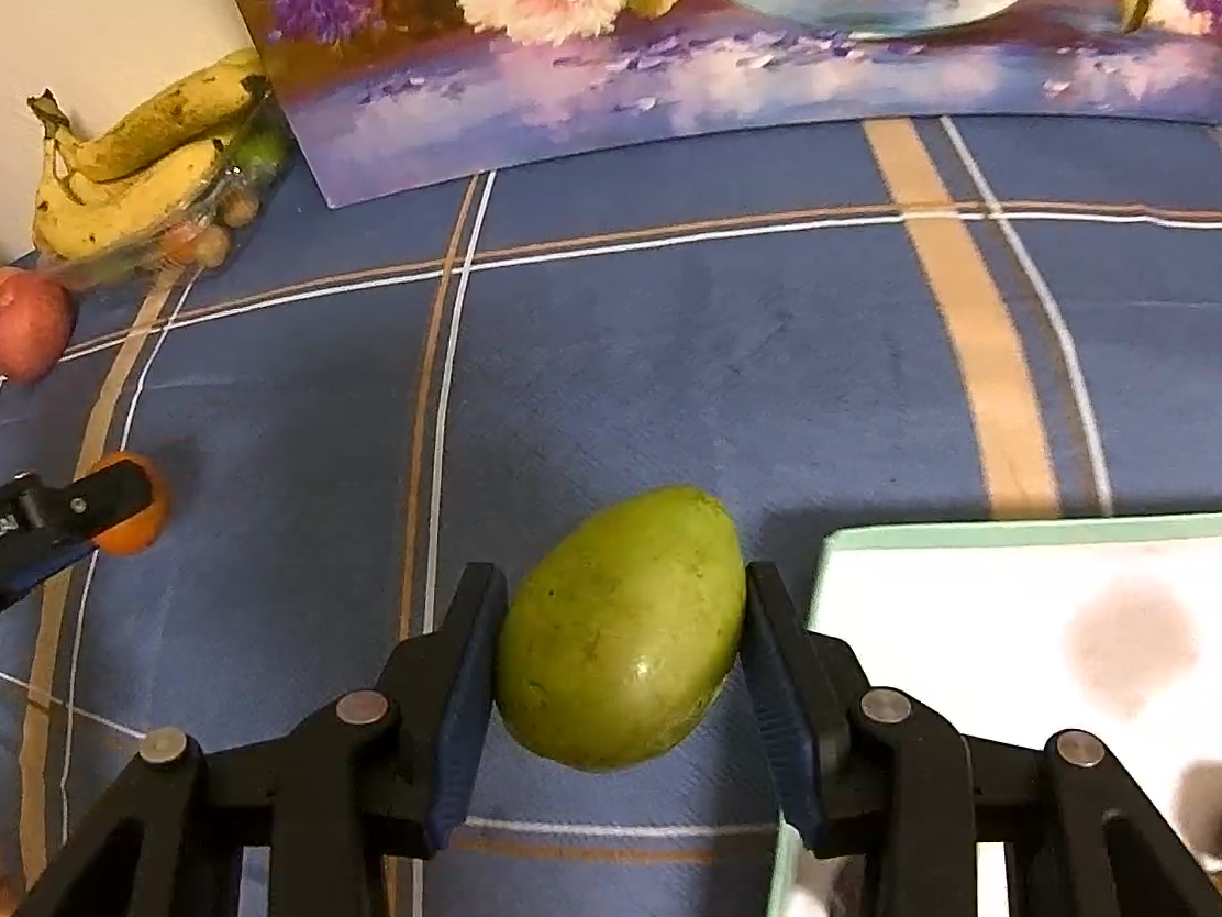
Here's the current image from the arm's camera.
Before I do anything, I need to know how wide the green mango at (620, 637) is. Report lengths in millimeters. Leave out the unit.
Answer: 35
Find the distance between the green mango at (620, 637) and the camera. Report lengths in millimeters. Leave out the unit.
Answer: 93
